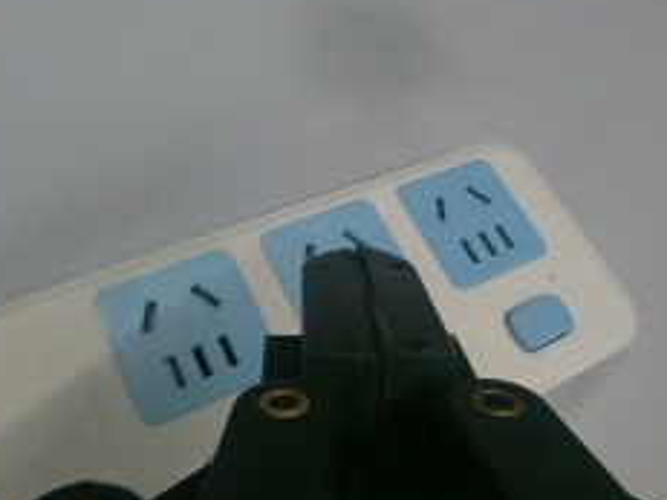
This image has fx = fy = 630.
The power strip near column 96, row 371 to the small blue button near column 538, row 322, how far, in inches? Roughly 4.3 inches
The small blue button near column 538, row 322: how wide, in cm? Roughly 1.2 centimeters
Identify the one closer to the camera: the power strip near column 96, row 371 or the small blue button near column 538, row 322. The power strip
